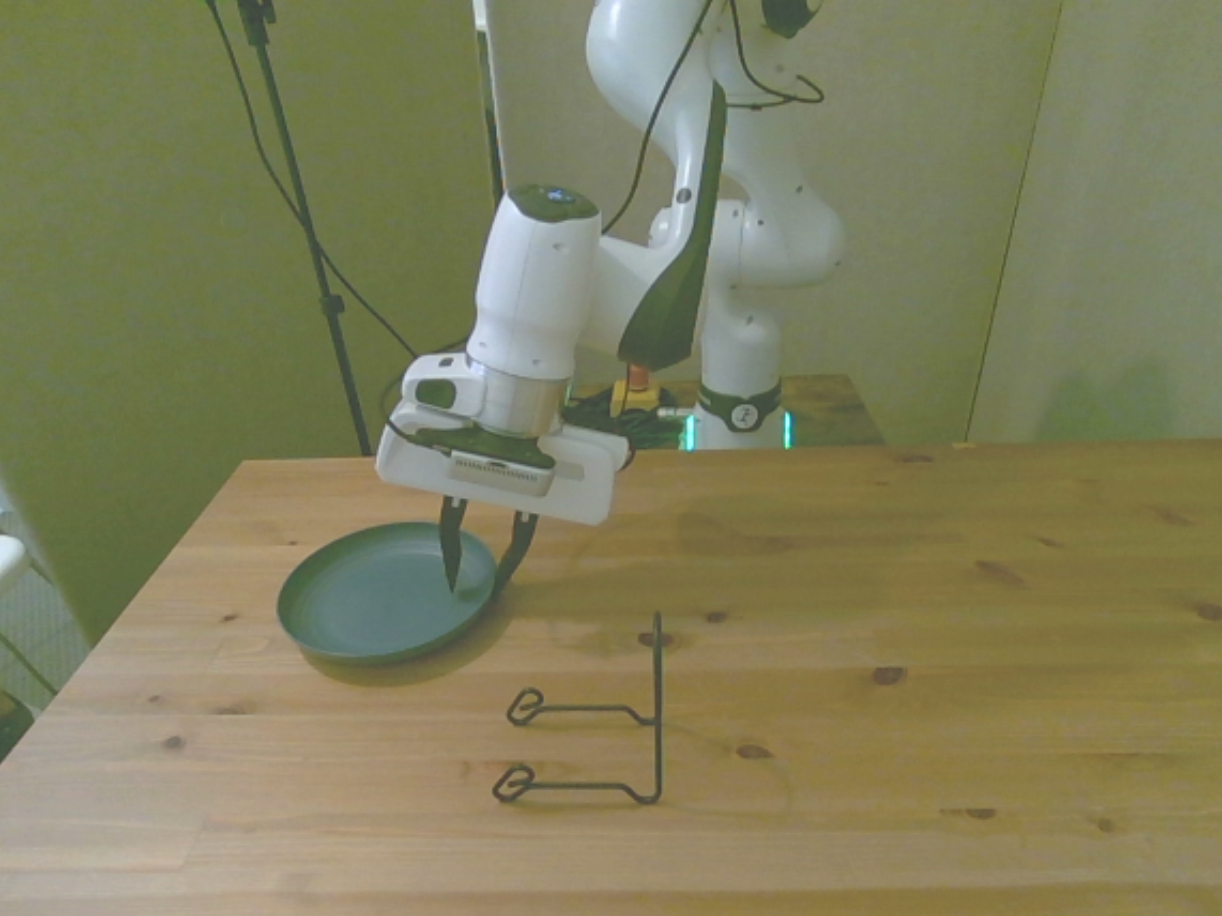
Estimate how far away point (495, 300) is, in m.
0.614
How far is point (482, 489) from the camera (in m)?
0.702
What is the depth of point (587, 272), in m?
0.619
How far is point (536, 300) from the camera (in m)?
0.607
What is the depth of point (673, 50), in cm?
69.5
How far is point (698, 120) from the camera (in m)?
0.701
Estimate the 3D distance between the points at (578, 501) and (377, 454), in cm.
16.9
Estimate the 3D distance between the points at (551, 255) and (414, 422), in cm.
17.7
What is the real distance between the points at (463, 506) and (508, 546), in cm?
5.4
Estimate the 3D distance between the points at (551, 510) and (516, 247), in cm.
22.1
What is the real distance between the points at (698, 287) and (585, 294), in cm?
10.9
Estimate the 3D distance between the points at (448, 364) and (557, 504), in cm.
14.5
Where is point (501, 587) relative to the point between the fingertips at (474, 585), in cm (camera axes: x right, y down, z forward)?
2.7, 0.1, -1.1
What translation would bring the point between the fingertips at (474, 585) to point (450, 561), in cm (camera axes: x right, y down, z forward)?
-1.7, -2.3, -2.4
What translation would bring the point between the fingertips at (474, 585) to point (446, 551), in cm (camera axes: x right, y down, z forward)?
-2.0, -3.3, -2.9
